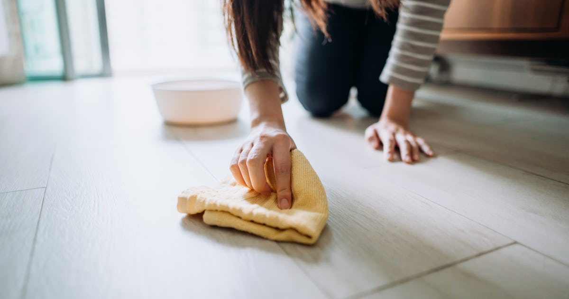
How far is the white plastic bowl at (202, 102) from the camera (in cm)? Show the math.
Edges: (156, 104), (242, 100)
Physical size ≈ 24.2 cm
Size in the image = √((242 − 156)² + (104 − 100)²) = 86 px
Focal length ≈ 390 px
Depth = focal length × physical size ÷ size in the image = 390 × 24.2 ÷ 86 = 109.7 cm
